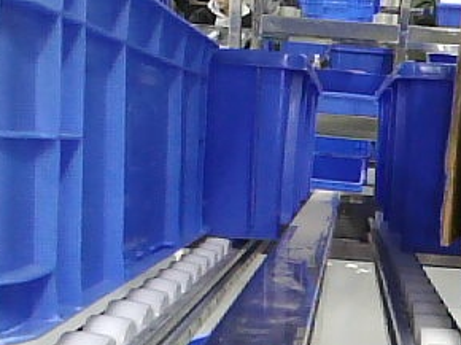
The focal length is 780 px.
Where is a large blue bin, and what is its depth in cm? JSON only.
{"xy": [417, 96], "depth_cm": 72.4}
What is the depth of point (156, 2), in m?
0.455
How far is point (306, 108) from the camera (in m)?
0.915
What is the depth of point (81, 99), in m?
0.348
